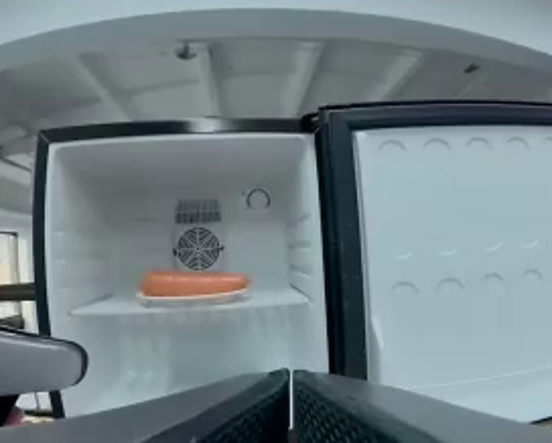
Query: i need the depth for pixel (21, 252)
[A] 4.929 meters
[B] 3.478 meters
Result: A
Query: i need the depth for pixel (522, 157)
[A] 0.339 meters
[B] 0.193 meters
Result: A
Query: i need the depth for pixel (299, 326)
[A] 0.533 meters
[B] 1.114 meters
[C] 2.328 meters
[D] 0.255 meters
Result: A
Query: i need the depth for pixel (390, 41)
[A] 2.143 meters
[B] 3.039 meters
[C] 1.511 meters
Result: C
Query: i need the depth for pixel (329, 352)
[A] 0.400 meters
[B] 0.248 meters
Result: A
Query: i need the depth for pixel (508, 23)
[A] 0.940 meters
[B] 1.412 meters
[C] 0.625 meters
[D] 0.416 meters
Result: B
